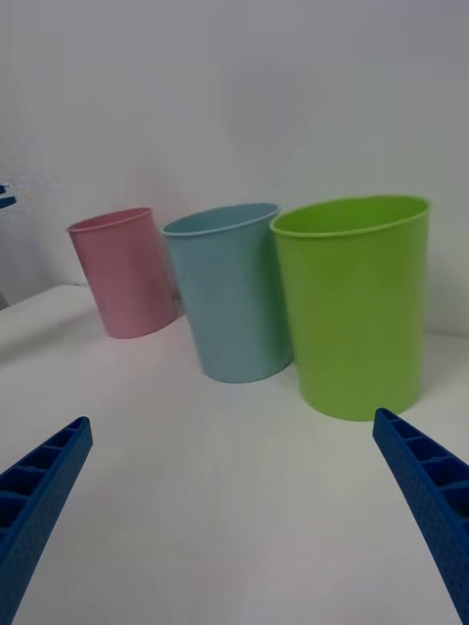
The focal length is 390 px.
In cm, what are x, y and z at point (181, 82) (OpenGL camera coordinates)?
(-7.5, 35.7, -58.2)

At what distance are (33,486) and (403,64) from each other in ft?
1.64

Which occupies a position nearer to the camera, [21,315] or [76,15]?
[76,15]

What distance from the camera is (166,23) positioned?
1.797 ft

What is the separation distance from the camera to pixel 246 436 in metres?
0.45

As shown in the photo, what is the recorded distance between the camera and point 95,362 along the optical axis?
2.184 feet

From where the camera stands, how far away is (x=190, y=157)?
64.8 cm

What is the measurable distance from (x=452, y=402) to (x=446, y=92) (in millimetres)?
335

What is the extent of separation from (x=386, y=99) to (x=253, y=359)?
351 millimetres

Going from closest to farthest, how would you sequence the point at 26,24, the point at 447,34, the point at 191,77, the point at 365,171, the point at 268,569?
the point at 268,569 < the point at 447,34 < the point at 365,171 < the point at 191,77 < the point at 26,24

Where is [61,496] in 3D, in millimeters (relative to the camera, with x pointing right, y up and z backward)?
(-55, -59, -125)

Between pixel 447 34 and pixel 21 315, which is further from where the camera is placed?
pixel 21 315

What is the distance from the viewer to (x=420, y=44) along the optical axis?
1.286 ft

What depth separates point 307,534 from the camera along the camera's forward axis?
332mm

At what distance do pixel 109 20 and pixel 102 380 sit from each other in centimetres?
57.3

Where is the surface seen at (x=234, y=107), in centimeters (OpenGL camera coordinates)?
(0.5, 30.0, -55.0)

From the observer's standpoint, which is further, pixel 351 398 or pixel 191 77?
pixel 191 77

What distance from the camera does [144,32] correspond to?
0.58 m

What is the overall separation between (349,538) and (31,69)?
0.98 metres

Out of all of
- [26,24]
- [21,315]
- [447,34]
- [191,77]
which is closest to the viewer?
[447,34]

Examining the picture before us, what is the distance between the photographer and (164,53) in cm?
57.4

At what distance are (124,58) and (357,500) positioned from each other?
0.71m

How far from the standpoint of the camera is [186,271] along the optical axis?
47.3cm
